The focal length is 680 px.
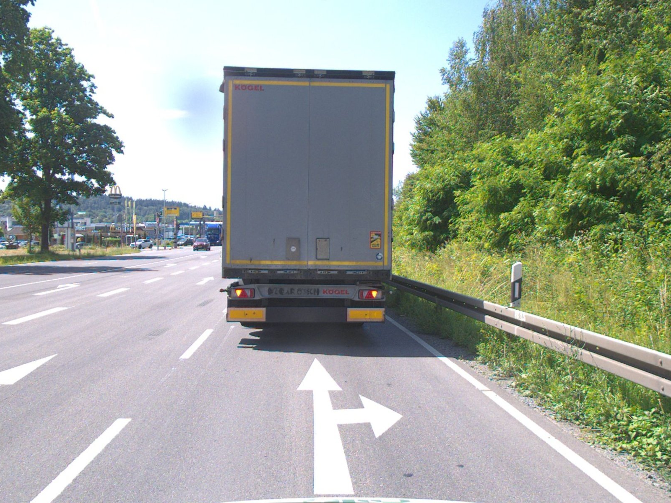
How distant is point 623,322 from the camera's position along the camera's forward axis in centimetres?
1134

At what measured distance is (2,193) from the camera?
2323 inches

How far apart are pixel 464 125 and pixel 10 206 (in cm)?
4231

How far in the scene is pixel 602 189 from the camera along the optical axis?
17.3 meters

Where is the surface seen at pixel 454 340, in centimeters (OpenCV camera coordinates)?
(195, 140, 1112)

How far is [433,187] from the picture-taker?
3068cm

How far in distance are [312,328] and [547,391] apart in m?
5.98

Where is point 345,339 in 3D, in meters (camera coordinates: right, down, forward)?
(0.16, 1.32, 10.67)

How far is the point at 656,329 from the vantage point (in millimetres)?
10241

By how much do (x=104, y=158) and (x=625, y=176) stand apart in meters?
46.8

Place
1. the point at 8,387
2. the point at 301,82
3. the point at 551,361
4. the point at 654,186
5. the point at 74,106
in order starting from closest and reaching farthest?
the point at 8,387, the point at 551,361, the point at 301,82, the point at 654,186, the point at 74,106

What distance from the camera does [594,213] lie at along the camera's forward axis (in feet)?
53.1

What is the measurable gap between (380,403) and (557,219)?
12561mm

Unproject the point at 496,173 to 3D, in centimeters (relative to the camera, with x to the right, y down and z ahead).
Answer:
(568, -264, 2405)

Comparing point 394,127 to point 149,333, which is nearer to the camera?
point 394,127

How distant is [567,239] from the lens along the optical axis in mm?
19201

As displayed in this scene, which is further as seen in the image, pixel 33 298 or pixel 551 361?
pixel 33 298

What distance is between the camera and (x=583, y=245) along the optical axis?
55.6 feet

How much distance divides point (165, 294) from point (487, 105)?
962 inches

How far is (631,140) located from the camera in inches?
627

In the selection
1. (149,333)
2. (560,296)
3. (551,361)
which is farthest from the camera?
(560,296)

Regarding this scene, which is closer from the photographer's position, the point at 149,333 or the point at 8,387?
the point at 8,387

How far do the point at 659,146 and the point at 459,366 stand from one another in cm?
924
